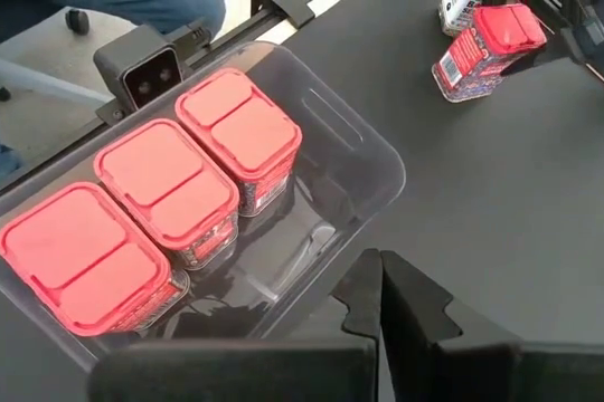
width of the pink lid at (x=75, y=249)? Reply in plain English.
Just about 6.5 cm.
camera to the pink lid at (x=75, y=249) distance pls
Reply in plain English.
About 16.3 cm from the camera.
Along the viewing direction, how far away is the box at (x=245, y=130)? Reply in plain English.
The camera is 20.8 cm from the box at (x=245, y=130).
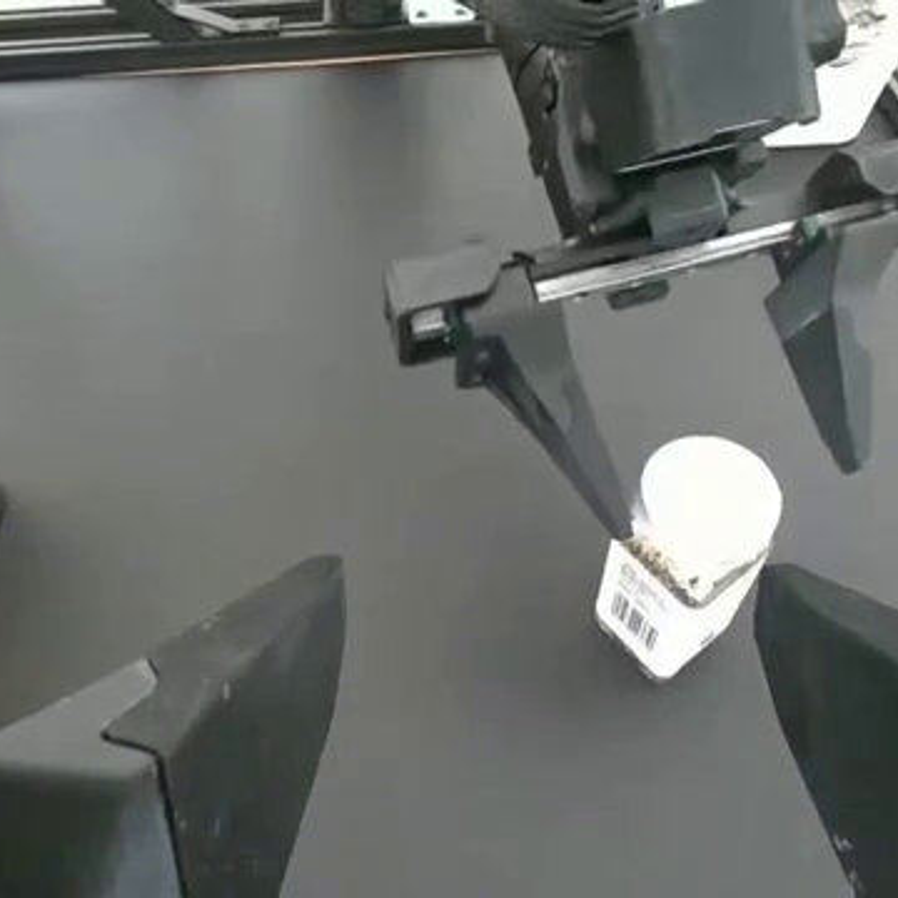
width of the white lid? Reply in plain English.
Just about 4.7 cm.
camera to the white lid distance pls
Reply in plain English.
About 26.2 cm from the camera.
